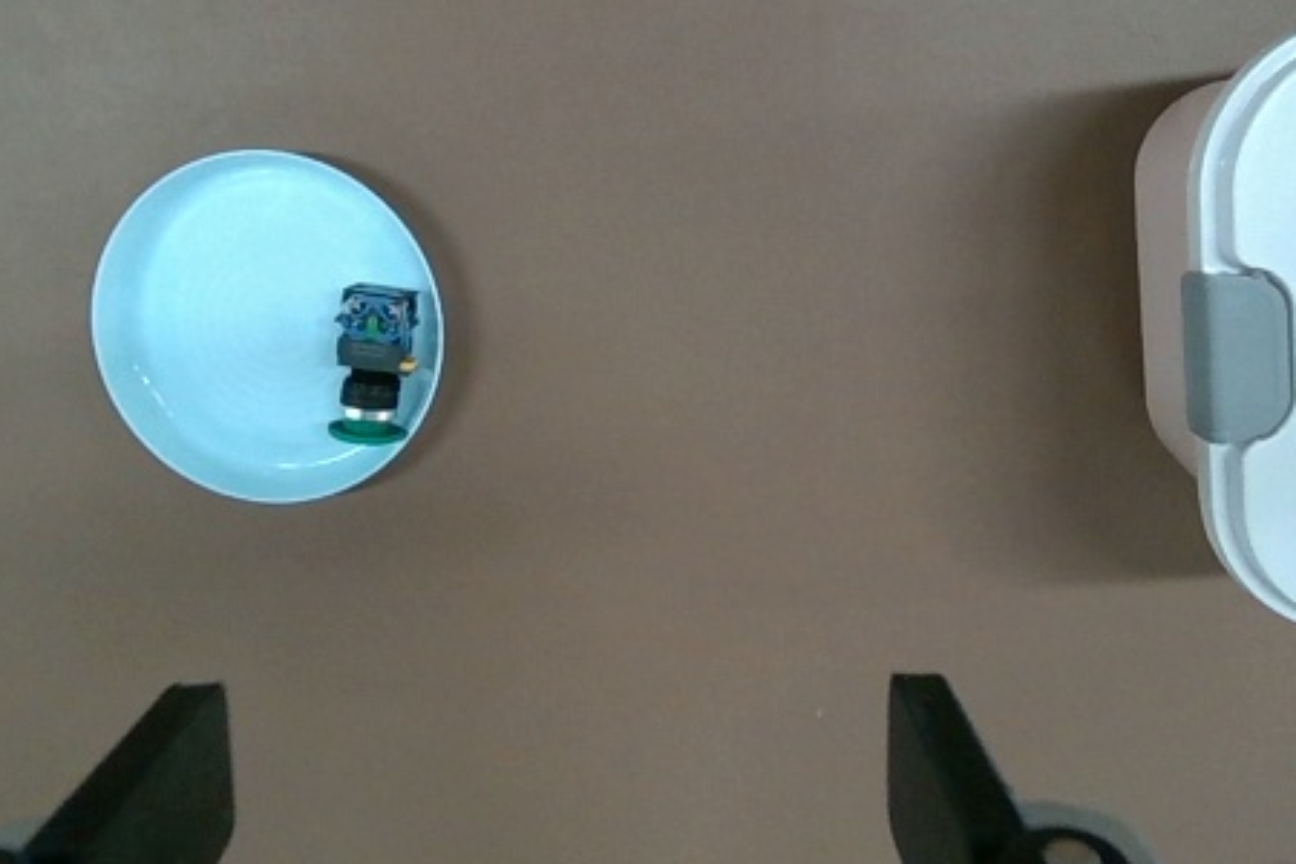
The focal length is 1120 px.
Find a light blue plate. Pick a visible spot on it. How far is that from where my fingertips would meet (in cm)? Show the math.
Where the fingertips would meet: at (567, 699), depth ~ 16.4 cm
Light blue plate: at (228, 266), depth ~ 58.3 cm
Ahead = object depth - fingertip depth = 58.3 - 16.4 = 41.9 cm
Right of the fingertips ~ -20.3 cm
Down from the fingertips ~ -6.8 cm
Total distance = sqrt(ahead**2 + right**2 + down**2) = sqrt(41.9**2 + (-20.3)**2 + (-6.8)**2) = 47.1 cm
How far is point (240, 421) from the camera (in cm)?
59.5
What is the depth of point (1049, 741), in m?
0.59
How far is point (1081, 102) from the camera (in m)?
0.55
